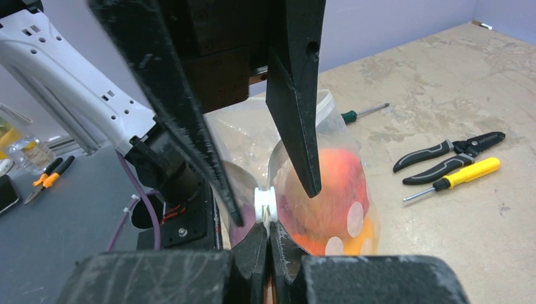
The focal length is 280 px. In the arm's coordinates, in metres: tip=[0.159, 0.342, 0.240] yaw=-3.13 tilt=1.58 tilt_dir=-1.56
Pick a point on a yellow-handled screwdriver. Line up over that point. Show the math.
Yellow-handled screwdriver: at (485, 167)
Where the gripper would land: (268, 223)
Gap right in the image ~ 0.256 m
Gap up in the image ~ 0.181 m
Image right, in the arm's axes = (cos(yaw), sin(yaw)) = (cos(-3.13), sin(-3.13)) = (-1.000, -0.012)
Image up, in the arm's axes = (-sin(yaw), cos(yaw)) = (0.012, -1.000)
Move = gap right * image right + gap up * image up = 0.256 * (-1.000, -0.012) + 0.181 * (0.012, -1.000) = (-0.254, -0.184) m
Goal = tip + move = (0.159, 0.342) + (-0.254, -0.184) = (-0.095, 0.158) m
Distance to move = sqrt((-0.254)**2 + (-0.184)**2) = 0.314 m
Lined up before moving (within 0.02 m)? 0.314 >= 0.02, so no
